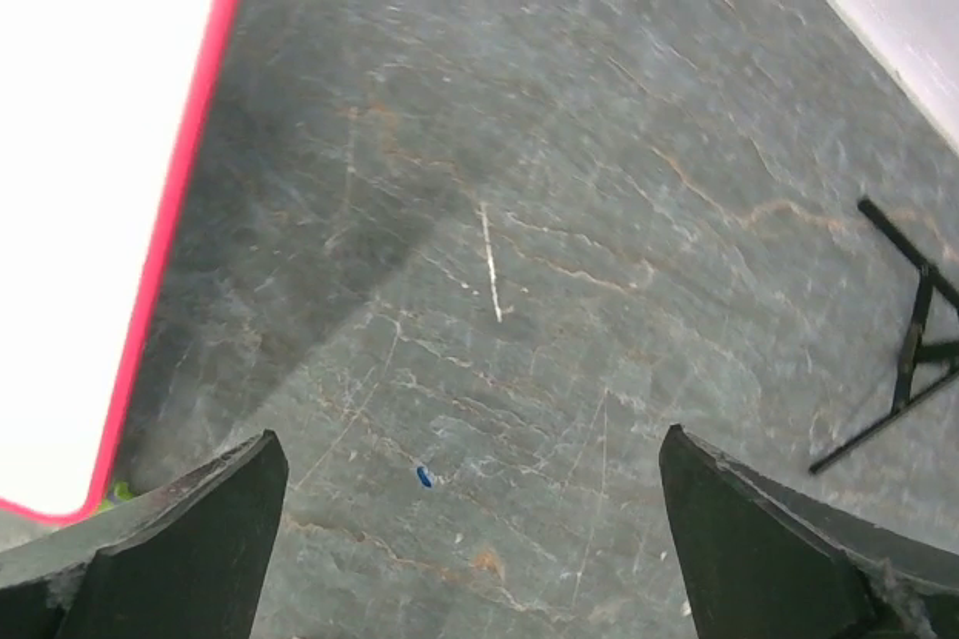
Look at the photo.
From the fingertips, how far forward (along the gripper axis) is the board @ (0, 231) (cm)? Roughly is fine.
10 cm
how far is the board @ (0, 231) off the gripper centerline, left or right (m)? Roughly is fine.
0.16 m left
